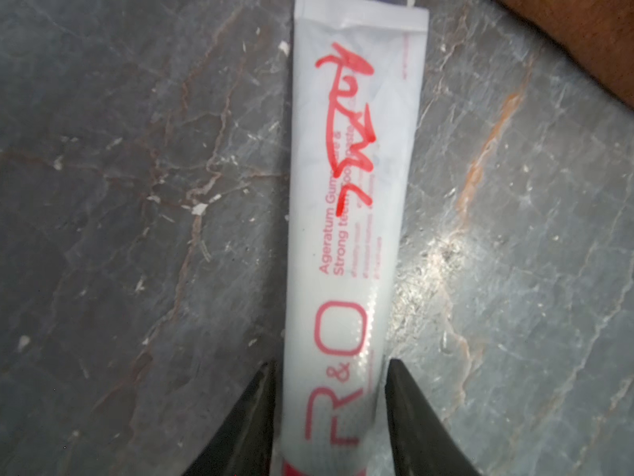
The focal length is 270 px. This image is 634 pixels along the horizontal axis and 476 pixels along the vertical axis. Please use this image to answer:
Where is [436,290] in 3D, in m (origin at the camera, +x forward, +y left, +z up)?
(0.106, -0.048, -0.020)

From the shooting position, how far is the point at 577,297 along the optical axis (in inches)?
4.36

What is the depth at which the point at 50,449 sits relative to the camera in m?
0.10

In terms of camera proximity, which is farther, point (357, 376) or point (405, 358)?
point (405, 358)

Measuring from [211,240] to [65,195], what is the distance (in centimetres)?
5.0

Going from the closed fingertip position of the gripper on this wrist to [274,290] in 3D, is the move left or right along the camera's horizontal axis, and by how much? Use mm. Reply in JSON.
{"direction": "left", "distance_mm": 20}

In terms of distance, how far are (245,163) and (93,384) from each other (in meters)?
0.09

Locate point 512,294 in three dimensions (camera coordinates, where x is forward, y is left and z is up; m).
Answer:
(0.108, -0.082, -0.022)

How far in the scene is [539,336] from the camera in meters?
0.11

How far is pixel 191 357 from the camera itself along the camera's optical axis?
0.10 meters

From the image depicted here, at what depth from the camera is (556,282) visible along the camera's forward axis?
0.360 feet

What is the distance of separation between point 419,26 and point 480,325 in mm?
109

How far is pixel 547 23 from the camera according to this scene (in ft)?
0.32

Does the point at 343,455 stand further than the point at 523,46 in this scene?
No

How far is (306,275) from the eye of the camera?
0.08 meters

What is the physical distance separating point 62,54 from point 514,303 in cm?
18.9

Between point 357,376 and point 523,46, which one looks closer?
point 357,376

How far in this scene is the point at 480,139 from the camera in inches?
4.13

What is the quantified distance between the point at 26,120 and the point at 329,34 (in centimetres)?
10.5

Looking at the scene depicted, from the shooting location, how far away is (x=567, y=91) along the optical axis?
107 millimetres

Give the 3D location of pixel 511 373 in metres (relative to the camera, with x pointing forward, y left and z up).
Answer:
(0.110, -0.082, -0.053)

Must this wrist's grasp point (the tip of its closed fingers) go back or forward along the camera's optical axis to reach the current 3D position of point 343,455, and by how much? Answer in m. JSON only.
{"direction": "back", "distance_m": 0.017}

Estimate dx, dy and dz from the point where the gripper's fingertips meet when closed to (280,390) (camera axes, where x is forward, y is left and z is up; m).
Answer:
(0.006, 0.017, -0.006)

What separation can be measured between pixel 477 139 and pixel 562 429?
0.12m

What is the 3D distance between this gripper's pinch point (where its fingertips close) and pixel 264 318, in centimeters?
3.1
